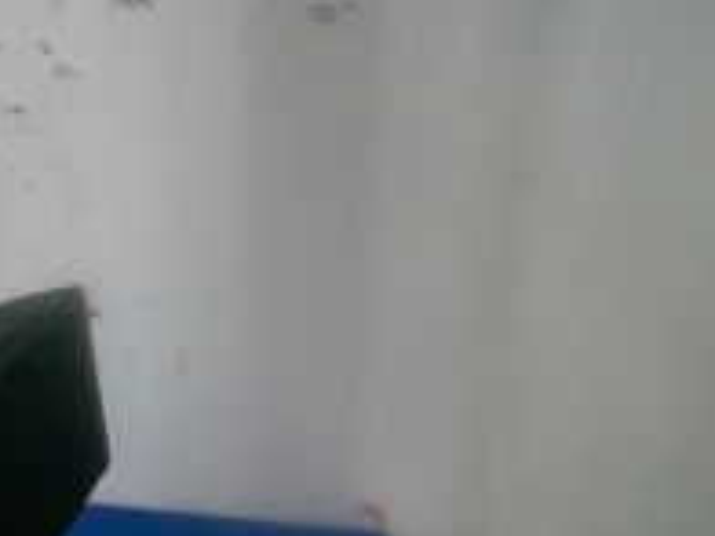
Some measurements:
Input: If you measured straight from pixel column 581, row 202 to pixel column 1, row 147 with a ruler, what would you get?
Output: Somewhere around 21.4 centimeters.
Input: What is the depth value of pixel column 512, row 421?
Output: 29.1 centimeters.
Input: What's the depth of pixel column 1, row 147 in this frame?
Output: 30.6 centimeters or so.
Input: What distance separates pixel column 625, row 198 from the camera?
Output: Maybe 26.7 centimeters.
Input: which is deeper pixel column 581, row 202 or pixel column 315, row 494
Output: Pixel column 315, row 494 is more distant.
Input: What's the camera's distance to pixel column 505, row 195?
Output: 27.4 centimeters or so.
